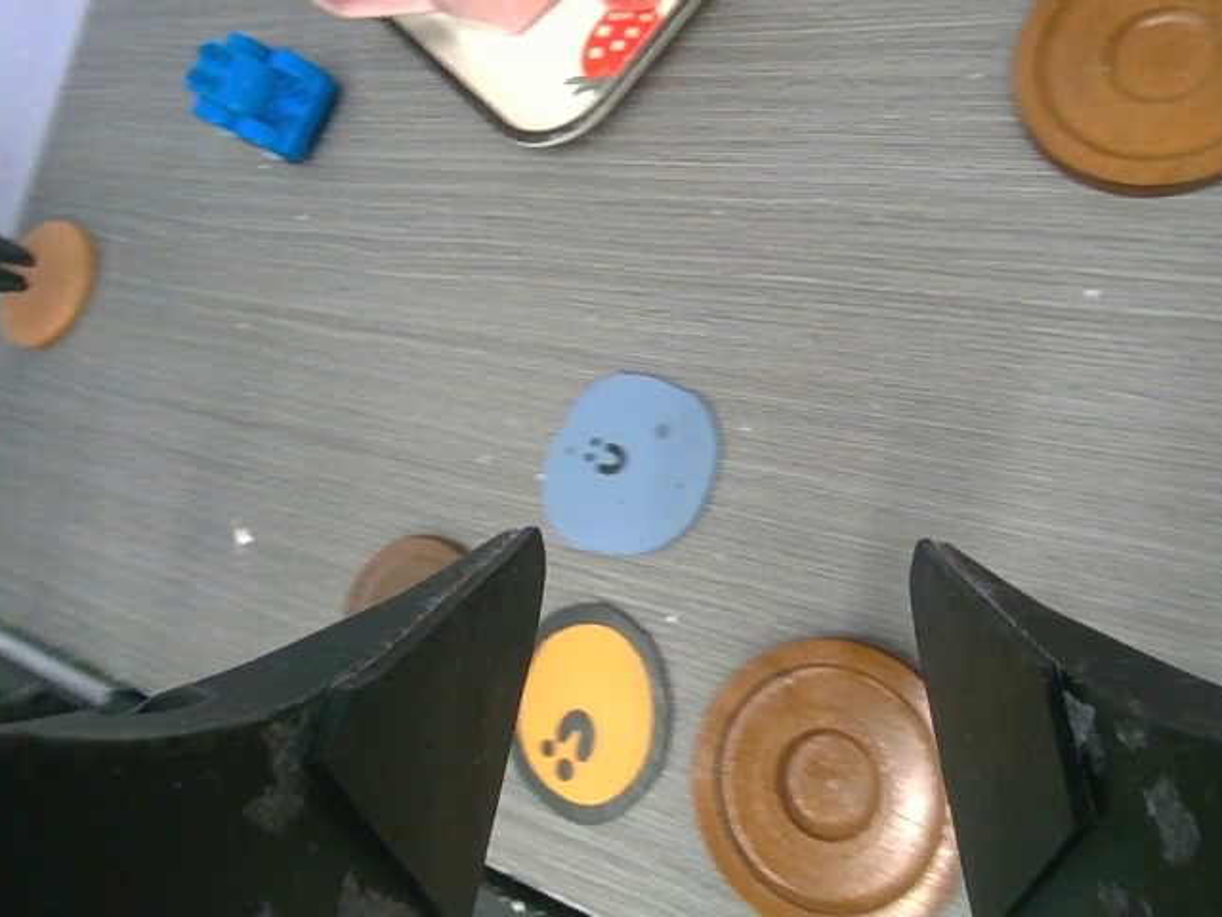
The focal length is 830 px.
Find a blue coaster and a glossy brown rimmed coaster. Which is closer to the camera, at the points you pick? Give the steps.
Blue coaster: pixel (632, 457), depth: about 37.0 cm
Glossy brown rimmed coaster: pixel (1167, 86), depth: about 30.6 cm
Compare the depths: 30.6 < 37.0
Closer: glossy brown rimmed coaster
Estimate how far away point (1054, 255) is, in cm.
31.6
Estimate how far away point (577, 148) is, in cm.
41.3
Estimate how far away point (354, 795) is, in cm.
7.8
